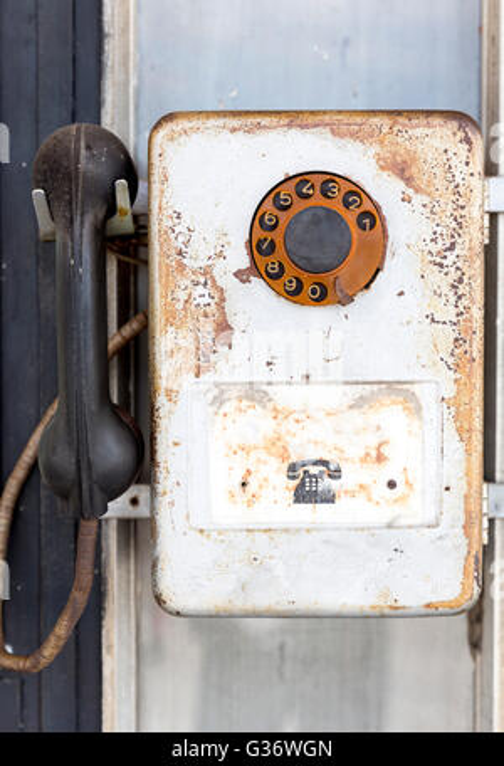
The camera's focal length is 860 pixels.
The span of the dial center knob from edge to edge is 38 mm.
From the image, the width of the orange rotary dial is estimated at 77 mm.
